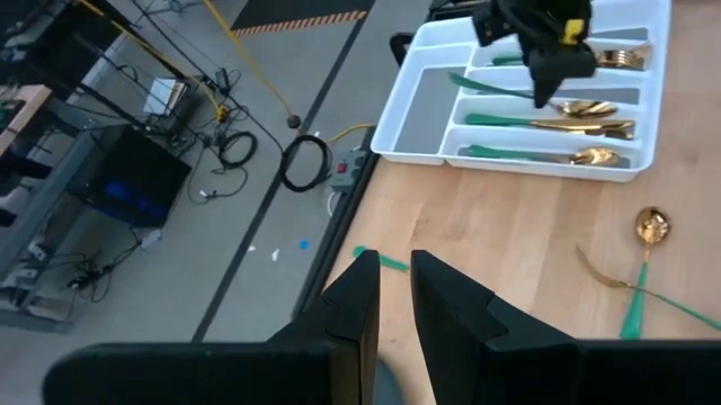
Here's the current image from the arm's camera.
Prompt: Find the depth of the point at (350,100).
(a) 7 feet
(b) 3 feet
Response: a

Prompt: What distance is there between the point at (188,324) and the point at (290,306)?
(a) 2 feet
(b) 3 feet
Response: a

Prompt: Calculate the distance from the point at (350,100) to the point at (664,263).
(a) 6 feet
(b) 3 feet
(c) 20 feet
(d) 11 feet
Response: a

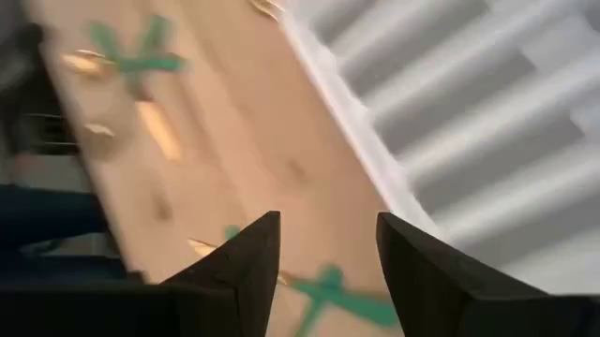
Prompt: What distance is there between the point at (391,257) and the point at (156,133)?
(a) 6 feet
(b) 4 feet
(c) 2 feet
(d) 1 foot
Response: d

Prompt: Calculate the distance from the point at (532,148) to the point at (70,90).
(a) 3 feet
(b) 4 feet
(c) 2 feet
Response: c

